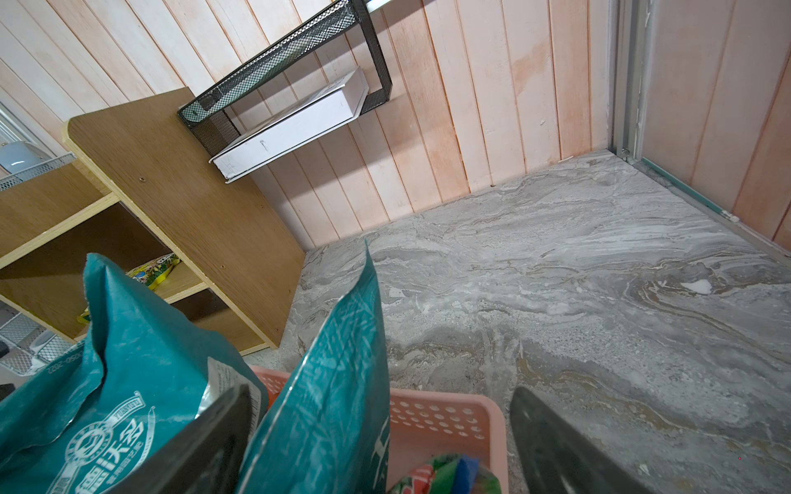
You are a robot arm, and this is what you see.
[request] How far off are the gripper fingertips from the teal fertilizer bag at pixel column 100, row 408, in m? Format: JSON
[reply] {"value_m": 0.225}
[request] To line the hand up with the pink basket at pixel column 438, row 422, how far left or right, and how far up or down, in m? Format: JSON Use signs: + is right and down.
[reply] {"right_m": 0.055, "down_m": 0.177}
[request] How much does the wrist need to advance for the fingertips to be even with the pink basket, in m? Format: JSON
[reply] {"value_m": 0.105}
